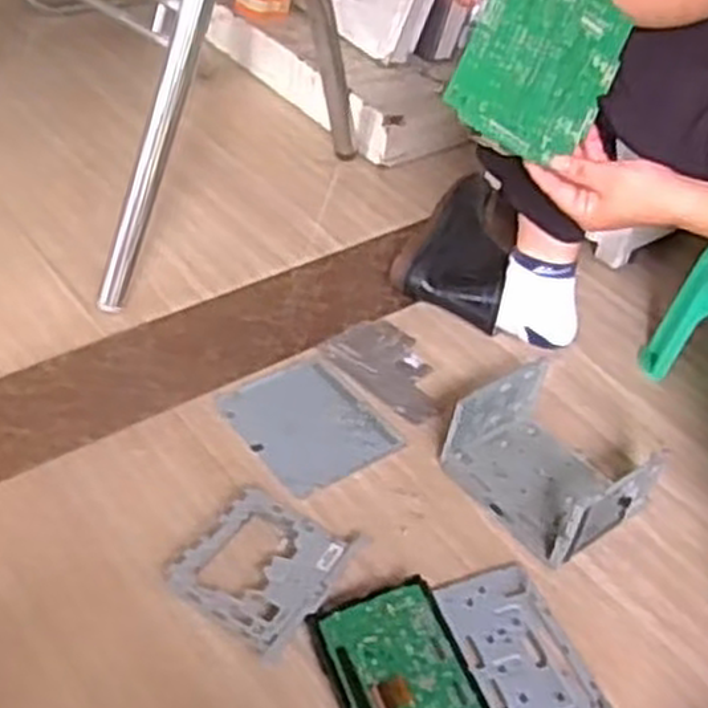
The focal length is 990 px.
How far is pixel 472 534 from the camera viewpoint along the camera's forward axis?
103.0cm

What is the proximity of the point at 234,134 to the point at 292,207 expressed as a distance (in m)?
0.204

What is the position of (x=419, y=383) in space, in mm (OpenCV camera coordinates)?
(78, 35, 1184)

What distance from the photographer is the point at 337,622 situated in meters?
0.926

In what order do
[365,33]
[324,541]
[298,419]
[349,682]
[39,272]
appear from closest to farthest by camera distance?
[349,682] → [324,541] → [298,419] → [39,272] → [365,33]

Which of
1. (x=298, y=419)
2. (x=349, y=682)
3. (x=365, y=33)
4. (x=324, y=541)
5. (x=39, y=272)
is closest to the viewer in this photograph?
(x=349, y=682)

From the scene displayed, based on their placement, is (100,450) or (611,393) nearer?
(100,450)

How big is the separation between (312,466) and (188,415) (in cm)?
15.3

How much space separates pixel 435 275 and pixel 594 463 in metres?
0.322

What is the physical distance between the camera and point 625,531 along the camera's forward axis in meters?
1.063

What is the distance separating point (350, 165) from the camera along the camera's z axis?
1.561m

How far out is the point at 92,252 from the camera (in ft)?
4.400

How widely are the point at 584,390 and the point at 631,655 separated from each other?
356mm

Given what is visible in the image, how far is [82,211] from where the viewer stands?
4.663 feet

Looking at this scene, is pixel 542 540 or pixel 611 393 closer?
pixel 542 540

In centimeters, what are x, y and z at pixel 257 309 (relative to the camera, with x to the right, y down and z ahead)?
(-12.3, -5.7, 126.1)

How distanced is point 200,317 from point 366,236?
0.336 metres

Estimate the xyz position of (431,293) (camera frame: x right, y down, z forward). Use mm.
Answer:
(100, -78, 1286)

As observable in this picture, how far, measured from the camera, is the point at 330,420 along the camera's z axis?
113.2cm

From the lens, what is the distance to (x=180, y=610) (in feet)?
3.039

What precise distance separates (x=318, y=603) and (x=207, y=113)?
0.968m

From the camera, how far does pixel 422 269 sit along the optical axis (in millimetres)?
1279

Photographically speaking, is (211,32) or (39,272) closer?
(39,272)
